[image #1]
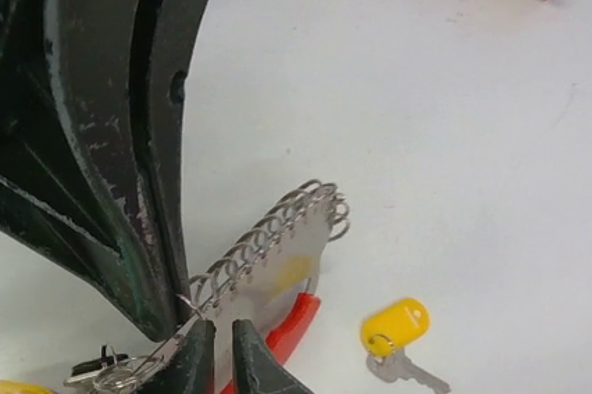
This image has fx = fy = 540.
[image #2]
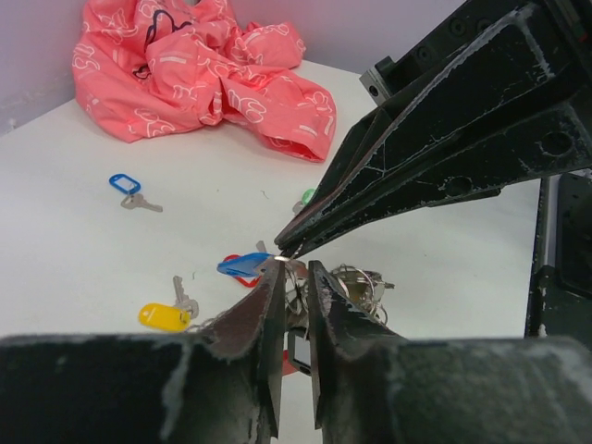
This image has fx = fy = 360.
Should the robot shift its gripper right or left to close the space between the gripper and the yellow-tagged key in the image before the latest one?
right
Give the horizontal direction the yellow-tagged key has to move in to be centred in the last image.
right
